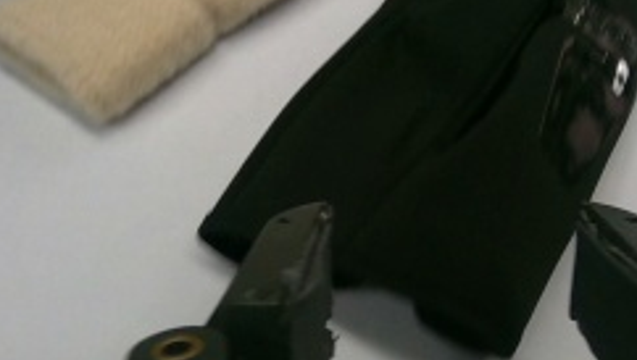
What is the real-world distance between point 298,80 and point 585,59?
0.094m

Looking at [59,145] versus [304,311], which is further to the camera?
[59,145]

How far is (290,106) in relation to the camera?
0.187 meters

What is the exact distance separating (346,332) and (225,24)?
4.84 inches

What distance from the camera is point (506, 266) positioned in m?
0.127

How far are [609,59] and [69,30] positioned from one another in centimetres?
17.2

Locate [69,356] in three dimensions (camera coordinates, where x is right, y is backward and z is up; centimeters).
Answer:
(-6.4, -15.8, -4.7)

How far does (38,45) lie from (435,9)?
0.131 m

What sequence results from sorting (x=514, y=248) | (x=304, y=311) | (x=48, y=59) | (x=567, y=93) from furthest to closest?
(x=48, y=59) → (x=567, y=93) → (x=514, y=248) → (x=304, y=311)

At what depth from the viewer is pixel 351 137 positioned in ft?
0.556

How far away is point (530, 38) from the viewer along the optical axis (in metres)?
0.162

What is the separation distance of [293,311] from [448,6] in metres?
0.142

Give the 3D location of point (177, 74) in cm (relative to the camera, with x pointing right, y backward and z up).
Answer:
(-4.8, -21.4, 3.7)

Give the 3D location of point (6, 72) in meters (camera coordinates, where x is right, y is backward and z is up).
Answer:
(-0.113, -0.231, 0.039)

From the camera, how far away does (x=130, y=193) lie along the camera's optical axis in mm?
186

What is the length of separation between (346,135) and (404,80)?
0.089ft

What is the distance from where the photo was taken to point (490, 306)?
123 millimetres

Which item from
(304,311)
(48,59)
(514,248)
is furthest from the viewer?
(48,59)

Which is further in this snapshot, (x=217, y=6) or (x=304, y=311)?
(x=217, y=6)

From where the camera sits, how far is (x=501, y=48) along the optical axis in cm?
16.6

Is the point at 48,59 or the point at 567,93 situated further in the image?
the point at 48,59

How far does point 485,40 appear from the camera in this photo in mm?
171

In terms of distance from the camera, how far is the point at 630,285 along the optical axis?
0.072 m
